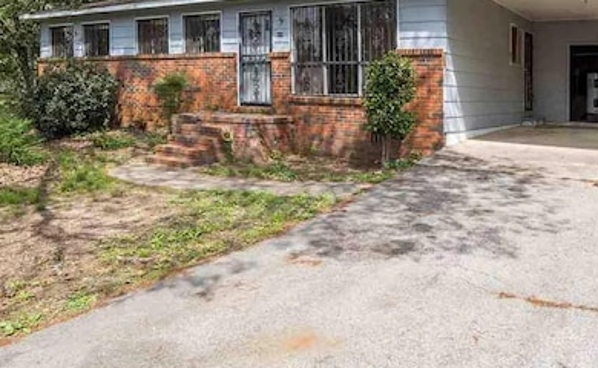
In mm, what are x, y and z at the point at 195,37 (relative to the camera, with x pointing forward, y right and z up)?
(12353, -2168, 3090)

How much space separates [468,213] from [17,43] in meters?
16.0

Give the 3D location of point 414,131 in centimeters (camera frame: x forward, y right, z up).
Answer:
(930, 186, 85)

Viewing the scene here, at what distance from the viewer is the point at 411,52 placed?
30.1ft

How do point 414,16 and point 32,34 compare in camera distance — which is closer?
point 414,16

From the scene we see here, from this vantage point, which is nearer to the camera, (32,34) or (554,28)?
(554,28)

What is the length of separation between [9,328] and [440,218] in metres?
3.75

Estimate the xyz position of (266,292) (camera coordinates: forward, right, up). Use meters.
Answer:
(4.02, -0.21, -0.72)

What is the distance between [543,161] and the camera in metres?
8.20

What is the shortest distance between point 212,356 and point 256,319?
1.60ft

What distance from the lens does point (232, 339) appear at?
3354mm

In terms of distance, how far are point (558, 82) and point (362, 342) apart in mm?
13001

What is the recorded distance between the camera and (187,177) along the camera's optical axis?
342 inches

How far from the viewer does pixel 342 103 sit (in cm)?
1003

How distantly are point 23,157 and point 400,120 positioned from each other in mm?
5610

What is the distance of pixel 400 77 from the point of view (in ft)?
27.1

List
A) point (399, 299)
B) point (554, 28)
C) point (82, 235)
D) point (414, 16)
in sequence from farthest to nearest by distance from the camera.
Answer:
point (554, 28) → point (414, 16) → point (82, 235) → point (399, 299)

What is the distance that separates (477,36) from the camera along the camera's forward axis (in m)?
10.3

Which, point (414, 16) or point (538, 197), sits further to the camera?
point (414, 16)

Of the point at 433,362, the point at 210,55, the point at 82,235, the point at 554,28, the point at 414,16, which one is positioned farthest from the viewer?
the point at 554,28

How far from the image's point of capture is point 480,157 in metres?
8.62

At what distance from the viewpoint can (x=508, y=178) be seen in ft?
24.0

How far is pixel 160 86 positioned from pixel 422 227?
8286 millimetres
